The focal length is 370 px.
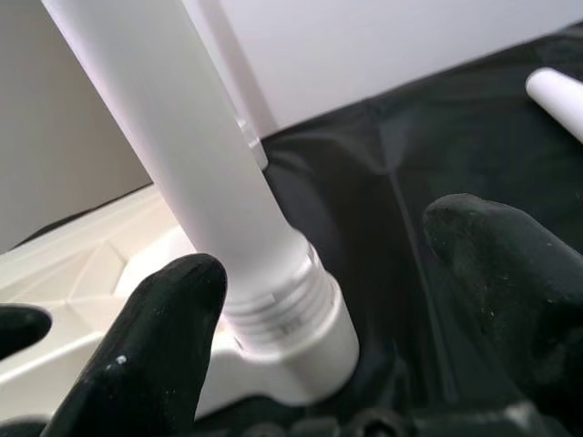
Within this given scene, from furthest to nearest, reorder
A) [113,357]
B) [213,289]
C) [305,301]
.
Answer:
[305,301] → [213,289] → [113,357]

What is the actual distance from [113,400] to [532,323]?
7.0 cm

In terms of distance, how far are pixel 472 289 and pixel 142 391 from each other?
0.226 ft

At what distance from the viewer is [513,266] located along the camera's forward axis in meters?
0.066

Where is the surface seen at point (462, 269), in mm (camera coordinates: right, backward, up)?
(39, -84, -12)

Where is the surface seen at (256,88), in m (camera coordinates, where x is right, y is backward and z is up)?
(-0.055, -0.572, 0.195)

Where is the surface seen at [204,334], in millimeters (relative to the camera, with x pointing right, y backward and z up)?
(-20, -85, -28)

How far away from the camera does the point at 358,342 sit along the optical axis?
8.18 inches

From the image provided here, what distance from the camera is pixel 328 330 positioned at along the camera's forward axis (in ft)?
0.573

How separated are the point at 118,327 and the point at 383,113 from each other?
0.487 meters

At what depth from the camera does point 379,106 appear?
516mm

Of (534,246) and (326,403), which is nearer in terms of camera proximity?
(534,246)

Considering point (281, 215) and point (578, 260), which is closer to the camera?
point (578, 260)

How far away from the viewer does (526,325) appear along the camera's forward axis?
0.210 ft

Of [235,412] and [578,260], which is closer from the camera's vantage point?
[578,260]

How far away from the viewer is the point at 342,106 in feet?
1.846

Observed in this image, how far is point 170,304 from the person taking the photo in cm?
7.3

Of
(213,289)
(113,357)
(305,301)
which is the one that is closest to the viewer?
(113,357)

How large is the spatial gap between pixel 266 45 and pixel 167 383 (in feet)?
1.840

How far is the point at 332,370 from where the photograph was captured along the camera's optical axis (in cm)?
18.1

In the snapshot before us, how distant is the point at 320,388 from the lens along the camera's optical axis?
0.181m

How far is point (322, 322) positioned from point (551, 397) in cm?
11.8
